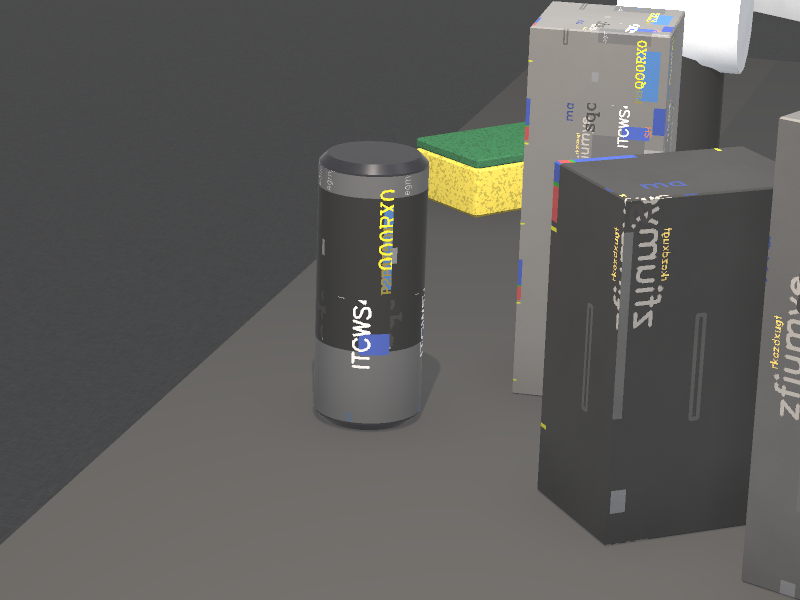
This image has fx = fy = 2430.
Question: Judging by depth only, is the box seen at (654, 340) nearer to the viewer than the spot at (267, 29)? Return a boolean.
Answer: true

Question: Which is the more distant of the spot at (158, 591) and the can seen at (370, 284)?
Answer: the can seen at (370, 284)

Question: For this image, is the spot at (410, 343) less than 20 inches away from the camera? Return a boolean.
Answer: false

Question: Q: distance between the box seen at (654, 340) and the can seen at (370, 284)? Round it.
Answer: roughly 7 inches

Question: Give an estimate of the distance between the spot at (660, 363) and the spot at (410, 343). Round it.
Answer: roughly 7 inches

